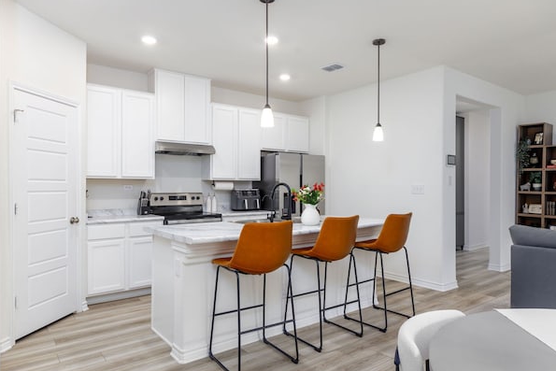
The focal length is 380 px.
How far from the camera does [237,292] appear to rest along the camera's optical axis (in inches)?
104

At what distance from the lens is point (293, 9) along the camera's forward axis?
3132 mm

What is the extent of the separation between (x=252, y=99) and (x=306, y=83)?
1038 millimetres

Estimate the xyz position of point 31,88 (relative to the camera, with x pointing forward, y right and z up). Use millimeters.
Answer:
(3181, -2066, 814)

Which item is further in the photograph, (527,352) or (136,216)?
(136,216)

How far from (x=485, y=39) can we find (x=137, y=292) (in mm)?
4597

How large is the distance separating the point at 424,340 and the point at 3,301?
3111 mm

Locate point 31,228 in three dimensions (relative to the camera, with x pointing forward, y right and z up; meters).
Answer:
(3.19, -2.08, -0.36)

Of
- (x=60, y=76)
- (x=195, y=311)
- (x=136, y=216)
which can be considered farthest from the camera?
(x=136, y=216)

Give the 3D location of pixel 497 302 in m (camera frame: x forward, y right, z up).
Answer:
(4.02, 2.38, -1.26)

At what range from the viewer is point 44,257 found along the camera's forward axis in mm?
3322

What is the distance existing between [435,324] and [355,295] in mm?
2555

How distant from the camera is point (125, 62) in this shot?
14.5ft

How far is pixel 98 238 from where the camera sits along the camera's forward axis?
3.96 m

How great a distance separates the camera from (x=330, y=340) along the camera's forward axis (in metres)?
3.05

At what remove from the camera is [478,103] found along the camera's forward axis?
518 centimetres

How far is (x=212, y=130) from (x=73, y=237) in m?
2.18

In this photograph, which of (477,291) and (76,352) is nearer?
(76,352)

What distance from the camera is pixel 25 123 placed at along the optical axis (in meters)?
3.14

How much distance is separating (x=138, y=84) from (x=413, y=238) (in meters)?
4.03

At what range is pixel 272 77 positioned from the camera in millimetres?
5035

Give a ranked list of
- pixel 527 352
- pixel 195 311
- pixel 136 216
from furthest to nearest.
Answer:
pixel 136 216 → pixel 195 311 → pixel 527 352

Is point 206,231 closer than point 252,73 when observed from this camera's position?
Yes
